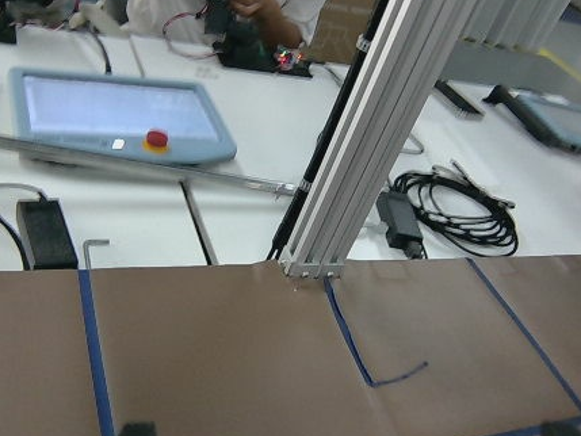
**Question:** What is the depth value of the spot at (532, 337)?
**Answer:** 0.738 metres.

**Question:** Work out how far the spot at (566, 259) is from the spot at (142, 325).
**Answer:** 0.628 metres.

**Question:** depth from camera for the spot at (103, 259)
**Answer:** 0.718 metres.

**Question:** The spot at (142, 325) or the spot at (566, 259): which one is nearer the camera?
**Answer:** The spot at (142, 325).

